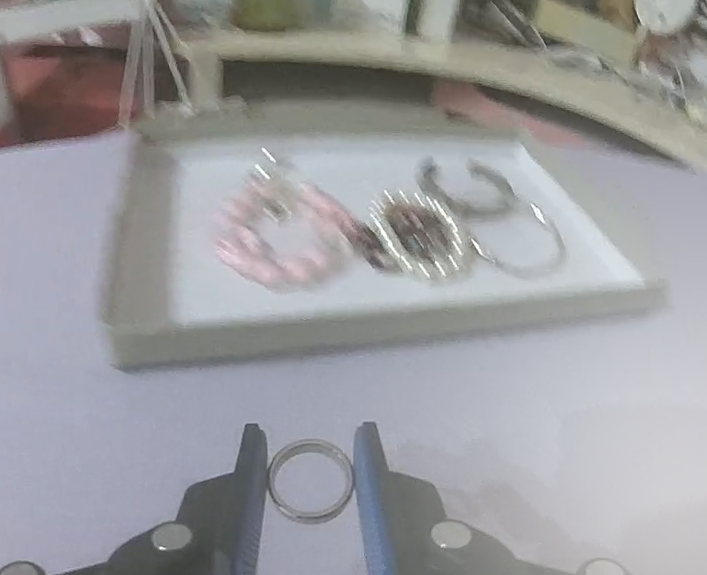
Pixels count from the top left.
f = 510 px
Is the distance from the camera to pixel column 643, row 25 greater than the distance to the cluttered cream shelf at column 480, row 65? yes
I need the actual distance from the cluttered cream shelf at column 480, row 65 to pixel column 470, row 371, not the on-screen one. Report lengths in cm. 60.8
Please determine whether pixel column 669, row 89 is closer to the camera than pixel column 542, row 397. no
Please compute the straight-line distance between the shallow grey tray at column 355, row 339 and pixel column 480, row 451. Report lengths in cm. 7.1
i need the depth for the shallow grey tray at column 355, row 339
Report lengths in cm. 21.8
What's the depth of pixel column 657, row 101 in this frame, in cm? 76.8
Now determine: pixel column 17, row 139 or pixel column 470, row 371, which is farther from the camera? pixel column 17, row 139
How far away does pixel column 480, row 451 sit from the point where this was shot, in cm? 19.3
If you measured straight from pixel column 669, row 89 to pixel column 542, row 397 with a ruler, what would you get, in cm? 87.3
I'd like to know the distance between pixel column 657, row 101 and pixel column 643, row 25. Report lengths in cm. 20.8
